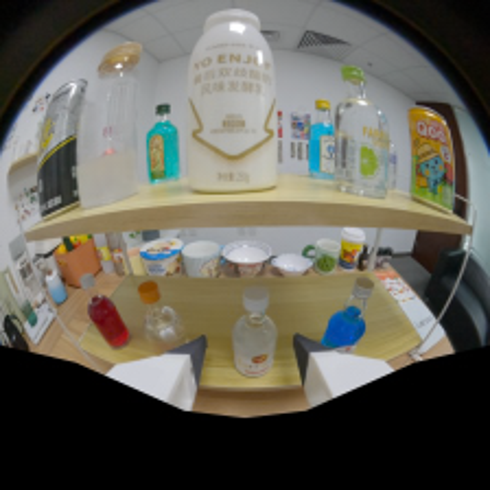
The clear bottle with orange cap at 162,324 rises 98 millimeters from the shelf.
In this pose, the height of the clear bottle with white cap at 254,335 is 98 millimeters.
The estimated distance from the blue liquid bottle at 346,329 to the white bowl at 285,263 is 483 millimeters.
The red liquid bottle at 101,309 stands 96 millimeters high.
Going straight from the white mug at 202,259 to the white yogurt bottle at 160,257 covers 123 millimeters.
